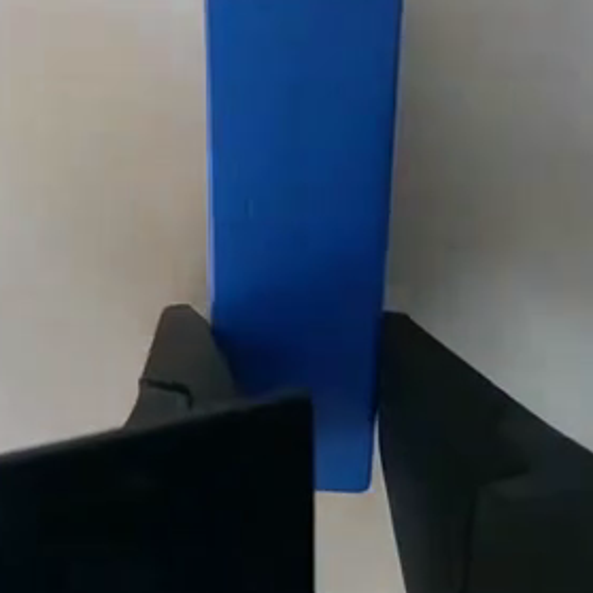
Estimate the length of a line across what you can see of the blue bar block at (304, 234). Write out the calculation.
Actual size ≈ 2.2 cm
Endpoints: (211, 234), (387, 234)
Apparent size = 387 − 211 = 176 px
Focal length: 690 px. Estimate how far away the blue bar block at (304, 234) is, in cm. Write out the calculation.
Depth = focal length × actual size / apparent size = 690 × 2.2 / 176 = 8.6 cm
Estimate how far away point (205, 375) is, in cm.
7.4
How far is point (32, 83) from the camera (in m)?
0.106
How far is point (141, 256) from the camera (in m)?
0.114
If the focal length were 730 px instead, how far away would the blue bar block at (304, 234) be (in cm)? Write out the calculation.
Depth = focal length × actual size / apparent size = 730 × 2.2 / 176 = 9.1 cm
